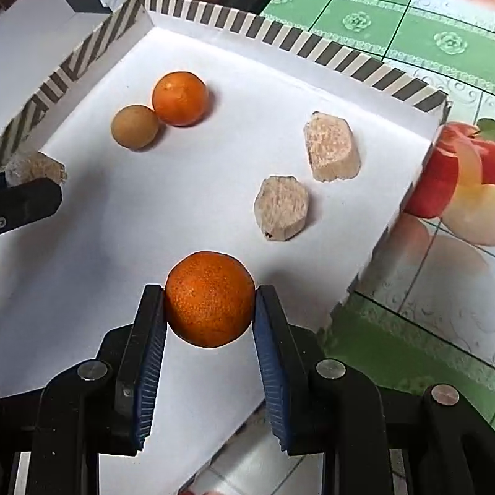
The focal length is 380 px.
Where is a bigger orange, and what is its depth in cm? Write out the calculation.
Pixel: (207, 290)
Edge pixels: (210, 252), (210, 347)
Apparent size = 347 - 252 = 95 px
True size ≈ 3.0 cm
Depth = focal length · true size / apparent size = 380 · 3.0 / 95 = 12.0 cm
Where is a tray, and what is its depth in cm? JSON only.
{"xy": [67, 279], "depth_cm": 21.0}
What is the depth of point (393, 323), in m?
0.149
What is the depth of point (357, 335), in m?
0.153
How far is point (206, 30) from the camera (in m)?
0.240
